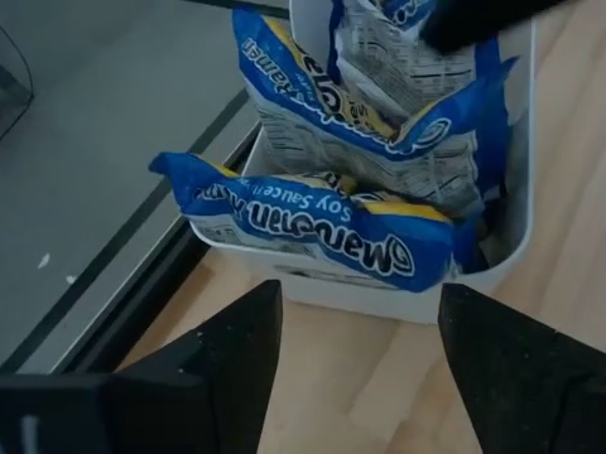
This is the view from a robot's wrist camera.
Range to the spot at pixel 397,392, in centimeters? It's about 19.4 cm away.
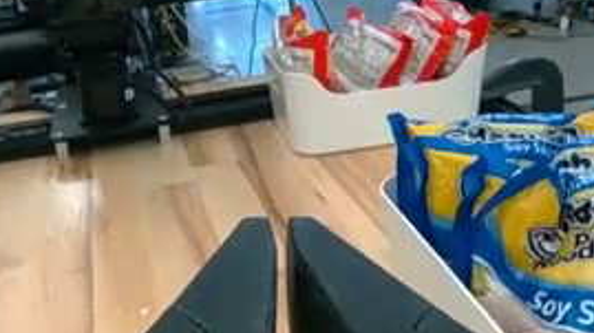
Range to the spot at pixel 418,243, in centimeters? It's about 33.0 cm away.
